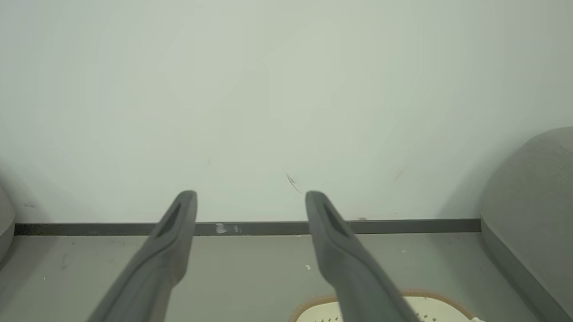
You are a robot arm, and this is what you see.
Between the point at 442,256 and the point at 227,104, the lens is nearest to the point at 227,104.
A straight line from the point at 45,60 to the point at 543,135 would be 103 centimetres long.
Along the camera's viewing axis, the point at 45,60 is 52 centimetres out.
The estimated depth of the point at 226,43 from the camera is 53 centimetres.
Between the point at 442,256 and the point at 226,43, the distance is 71 centimetres.
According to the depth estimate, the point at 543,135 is 59 centimetres from the camera.
